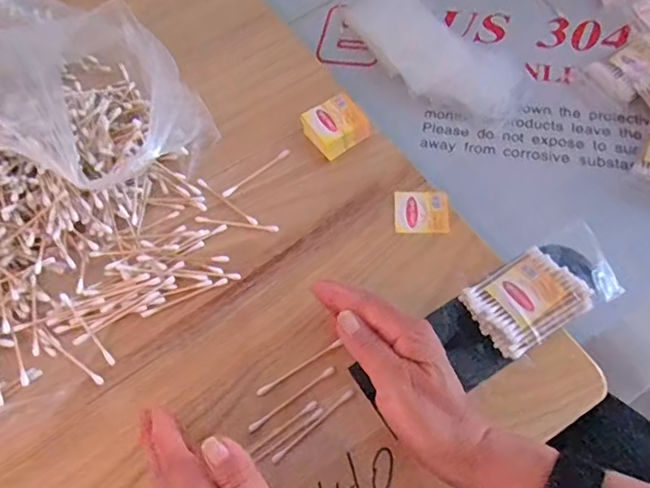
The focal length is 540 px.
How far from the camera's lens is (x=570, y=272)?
0.39 metres

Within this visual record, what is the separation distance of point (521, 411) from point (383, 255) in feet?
0.49

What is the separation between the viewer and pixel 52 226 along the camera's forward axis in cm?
41.6

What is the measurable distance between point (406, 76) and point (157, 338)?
14.33 inches

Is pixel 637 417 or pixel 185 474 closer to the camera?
pixel 185 474

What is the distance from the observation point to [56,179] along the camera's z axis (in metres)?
0.42

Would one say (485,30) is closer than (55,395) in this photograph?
No

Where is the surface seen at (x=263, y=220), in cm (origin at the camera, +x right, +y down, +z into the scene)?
(-5.1, -2.0, 44.6)

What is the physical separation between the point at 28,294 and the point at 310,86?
30.6cm

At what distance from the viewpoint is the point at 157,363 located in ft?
1.32

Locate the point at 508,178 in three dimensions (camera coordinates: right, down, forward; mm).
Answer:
(179, -64, 523)

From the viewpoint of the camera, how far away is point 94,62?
54.3 cm

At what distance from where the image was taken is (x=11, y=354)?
1.322 feet

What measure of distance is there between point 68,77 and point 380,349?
417mm

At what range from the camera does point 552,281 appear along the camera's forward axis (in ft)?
1.28

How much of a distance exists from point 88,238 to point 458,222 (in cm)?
29.8

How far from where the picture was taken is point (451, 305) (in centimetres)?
40.0

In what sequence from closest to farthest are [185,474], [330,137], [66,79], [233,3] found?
1. [185,474]
2. [330,137]
3. [66,79]
4. [233,3]

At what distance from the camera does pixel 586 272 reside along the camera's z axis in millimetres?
393

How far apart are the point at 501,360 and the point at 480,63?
1.099 ft

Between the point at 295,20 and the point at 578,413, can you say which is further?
the point at 295,20

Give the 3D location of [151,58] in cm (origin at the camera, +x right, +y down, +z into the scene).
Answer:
(-15.6, -16.7, 48.2)

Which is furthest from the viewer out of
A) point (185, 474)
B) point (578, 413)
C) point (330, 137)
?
point (330, 137)
